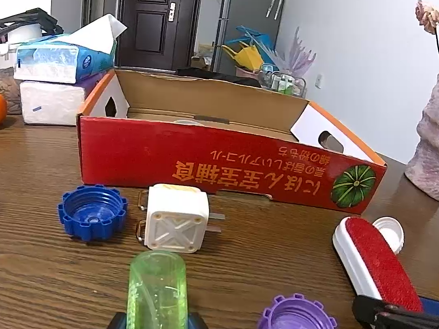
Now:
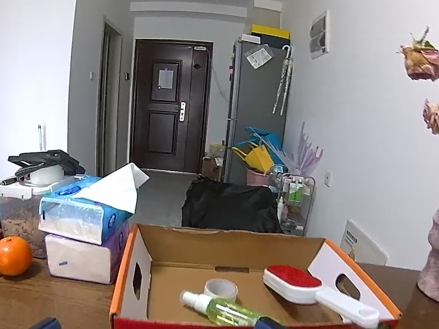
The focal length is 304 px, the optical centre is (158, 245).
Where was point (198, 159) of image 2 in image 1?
[187, 58]
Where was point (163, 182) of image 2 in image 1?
hidden
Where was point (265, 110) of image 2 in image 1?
[259, 14]
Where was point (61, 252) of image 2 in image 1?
[35, 97]
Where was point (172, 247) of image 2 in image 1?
[149, 94]
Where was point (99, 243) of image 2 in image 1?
[73, 82]
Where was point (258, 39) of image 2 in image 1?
out of view
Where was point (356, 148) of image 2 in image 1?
[350, 54]
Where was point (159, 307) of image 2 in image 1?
hidden
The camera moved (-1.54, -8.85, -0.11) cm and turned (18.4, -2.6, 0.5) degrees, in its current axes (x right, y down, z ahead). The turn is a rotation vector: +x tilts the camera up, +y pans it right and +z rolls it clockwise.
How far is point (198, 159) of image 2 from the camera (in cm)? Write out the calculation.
Match in image 1: (187, 58)
Lens distortion: too large to triangulate
Depth ≈ 456.1 cm
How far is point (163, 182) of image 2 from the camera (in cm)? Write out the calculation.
Match in image 1: hidden, so can't triangulate
Depth ≈ 406.3 cm
